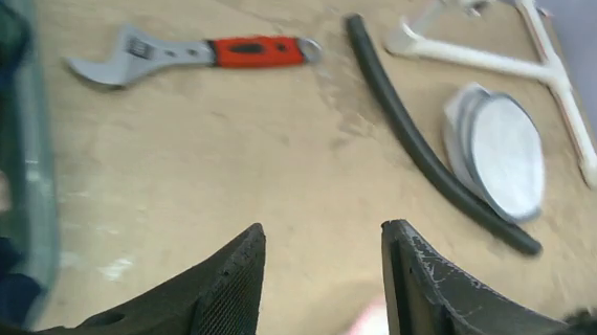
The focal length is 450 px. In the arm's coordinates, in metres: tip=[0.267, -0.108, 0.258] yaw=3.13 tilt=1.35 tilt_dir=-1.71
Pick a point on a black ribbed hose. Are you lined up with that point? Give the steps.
Black ribbed hose: pixel (460, 196)
Where the gripper would land if lowered straight down: (169, 318)
Offset right in the picture: about 0.299 m
Offset up in the picture: about 0.158 m
Picture right, in the arm's axes = (cos(yaw), sin(yaw)) = (cos(3.13), sin(3.13)) = (-1.000, 0.012)
Picture up, in the arm's axes = (-sin(yaw), cos(yaw)) = (-0.012, -1.000)
Move = offset right * picture right + offset up * picture up = 0.299 * (-1.000, 0.012) + 0.158 * (-0.012, -1.000) = (-0.301, -0.154) m
Target = tip + move = (0.267, -0.108) + (-0.301, -0.154) = (-0.034, -0.262) m
Distance to move = sqrt((-0.301)^2 + (-0.154)^2) = 0.338 m
Lined up (within 0.02 m)? 0.338 >= 0.02, so no
